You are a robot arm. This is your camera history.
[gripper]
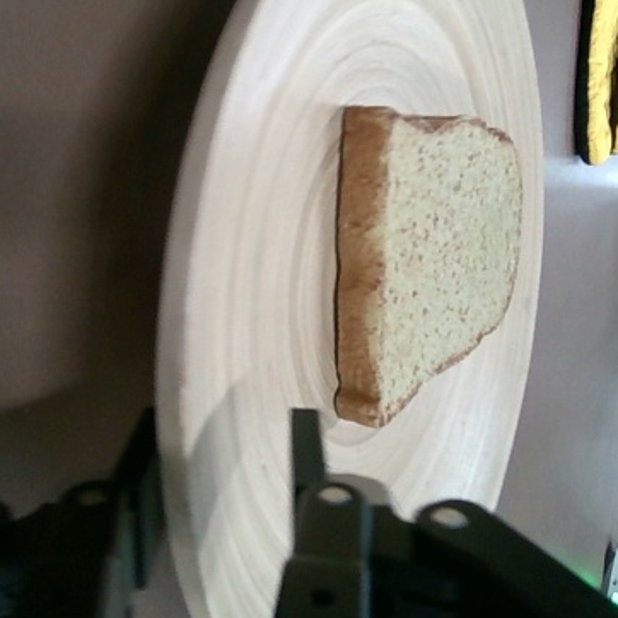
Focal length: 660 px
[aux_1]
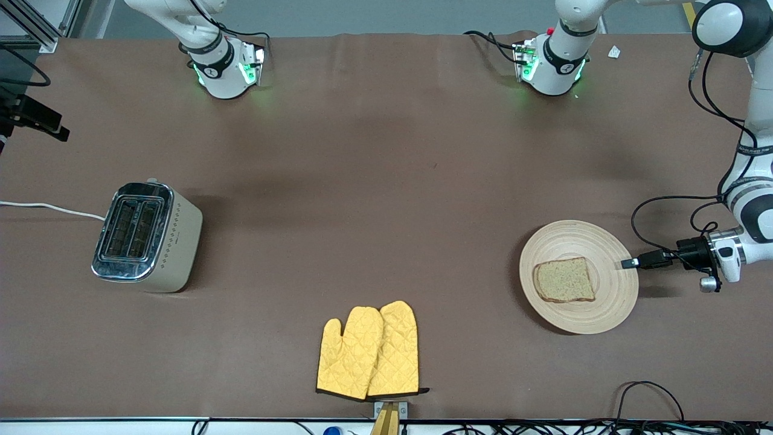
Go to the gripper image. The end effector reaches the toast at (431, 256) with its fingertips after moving 7.3 centimeters to the right, 4.0 centimeters up and 10.3 centimeters forward.
